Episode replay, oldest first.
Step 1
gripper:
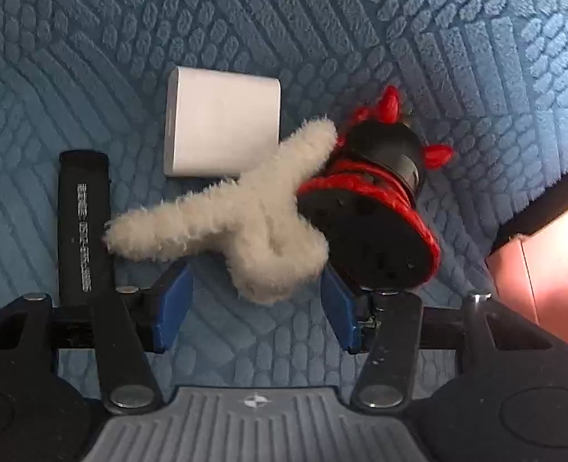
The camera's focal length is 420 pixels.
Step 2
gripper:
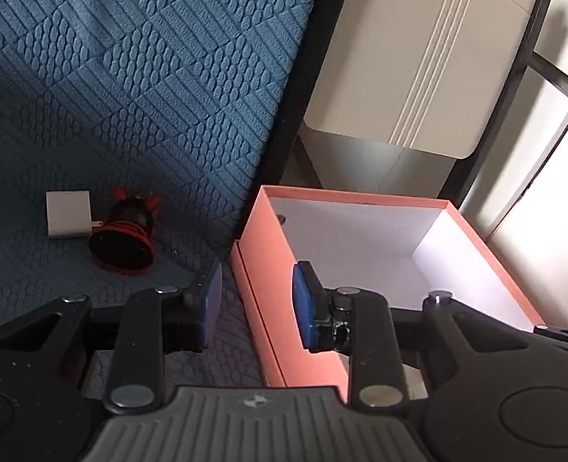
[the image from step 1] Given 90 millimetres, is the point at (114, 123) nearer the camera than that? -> No
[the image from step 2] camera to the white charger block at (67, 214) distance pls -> The white charger block at (67, 214) sits about 424 millimetres away.
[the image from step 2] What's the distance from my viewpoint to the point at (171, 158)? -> Close to 443 millimetres.
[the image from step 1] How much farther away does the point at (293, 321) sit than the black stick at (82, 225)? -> It's 29 millimetres deeper.
